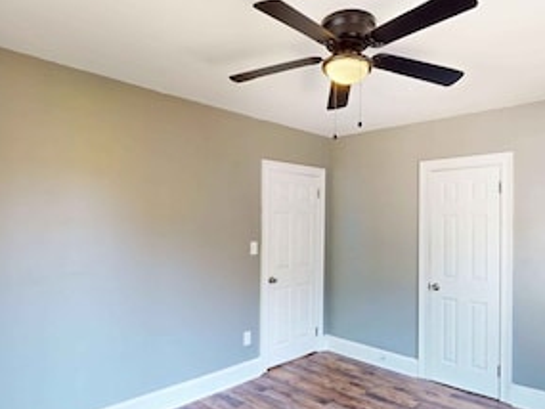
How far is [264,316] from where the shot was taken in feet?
12.9

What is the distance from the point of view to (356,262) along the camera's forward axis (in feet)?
14.2

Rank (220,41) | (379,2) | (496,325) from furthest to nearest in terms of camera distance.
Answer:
(496,325) > (220,41) > (379,2)

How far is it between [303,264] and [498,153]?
2088 mm

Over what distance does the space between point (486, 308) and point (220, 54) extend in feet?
9.60

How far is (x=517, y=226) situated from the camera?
330 cm

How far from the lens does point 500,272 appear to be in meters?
3.37

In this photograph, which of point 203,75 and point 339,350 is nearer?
point 203,75

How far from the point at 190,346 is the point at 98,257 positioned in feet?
3.56

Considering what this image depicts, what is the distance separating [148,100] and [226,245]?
137 cm

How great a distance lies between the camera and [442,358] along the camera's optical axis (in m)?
3.65

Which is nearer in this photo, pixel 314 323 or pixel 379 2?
pixel 379 2

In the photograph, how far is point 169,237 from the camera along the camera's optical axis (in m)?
3.23

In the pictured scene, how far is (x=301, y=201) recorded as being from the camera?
14.2 ft

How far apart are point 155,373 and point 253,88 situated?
2279 millimetres

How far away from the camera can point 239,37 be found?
2256 mm

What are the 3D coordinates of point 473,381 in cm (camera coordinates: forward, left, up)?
(345, -172, -153)

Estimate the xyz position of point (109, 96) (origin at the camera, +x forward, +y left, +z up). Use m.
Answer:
(2.91, 1.14, 0.75)

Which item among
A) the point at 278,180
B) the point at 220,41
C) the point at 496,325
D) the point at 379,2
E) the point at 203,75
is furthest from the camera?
the point at 278,180

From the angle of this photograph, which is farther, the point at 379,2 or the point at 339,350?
the point at 339,350

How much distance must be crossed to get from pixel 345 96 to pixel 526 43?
1.00m

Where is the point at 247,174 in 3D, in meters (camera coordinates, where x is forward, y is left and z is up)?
(3.83, 0.23, 0.26)

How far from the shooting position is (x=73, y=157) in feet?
8.92
